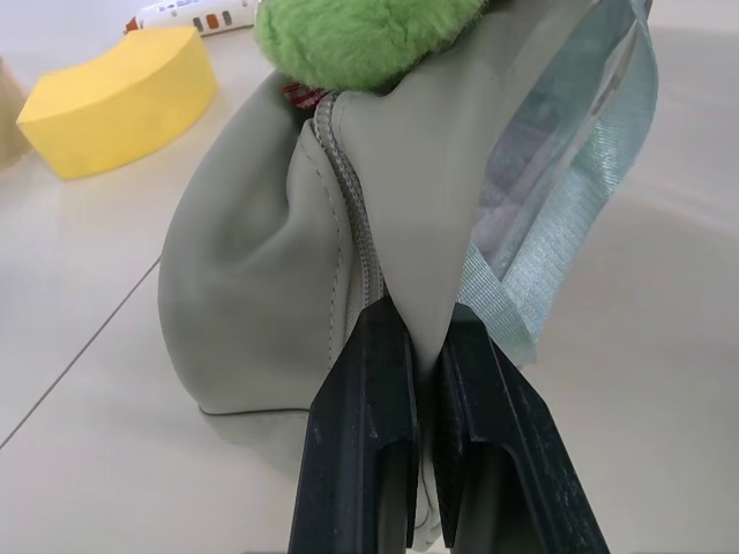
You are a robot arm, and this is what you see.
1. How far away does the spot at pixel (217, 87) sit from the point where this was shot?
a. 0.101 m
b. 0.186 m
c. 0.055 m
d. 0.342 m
d. 0.342 m
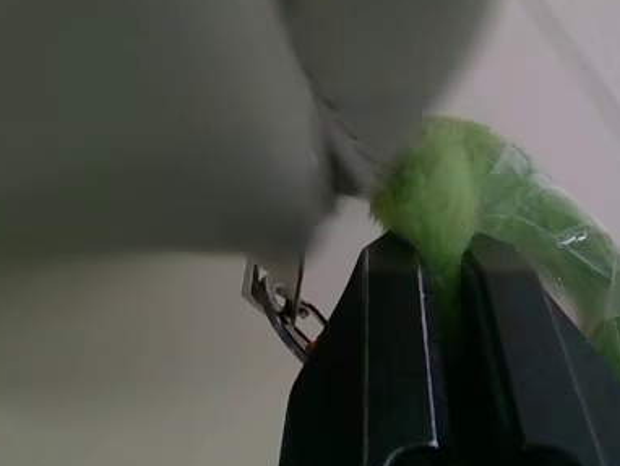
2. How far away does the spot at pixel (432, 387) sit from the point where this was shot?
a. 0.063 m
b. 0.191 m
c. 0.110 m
a. 0.063 m
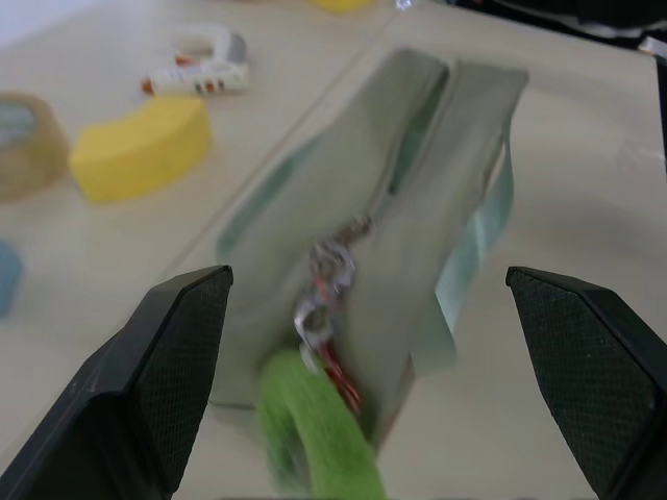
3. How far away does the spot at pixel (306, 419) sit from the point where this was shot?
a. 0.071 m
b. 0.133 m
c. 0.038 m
b. 0.133 m
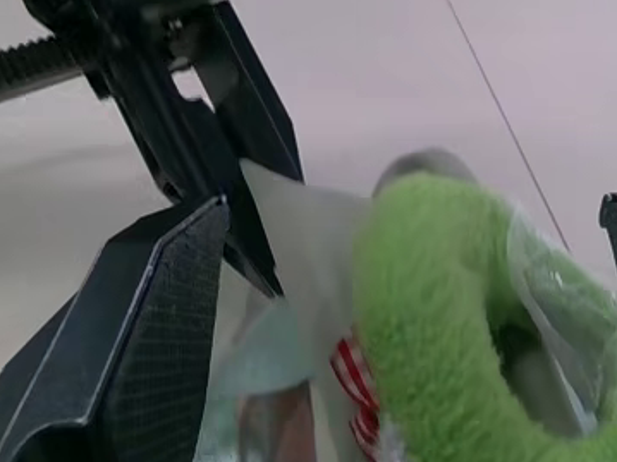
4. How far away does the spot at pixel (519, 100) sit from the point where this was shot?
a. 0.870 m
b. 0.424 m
b. 0.424 m
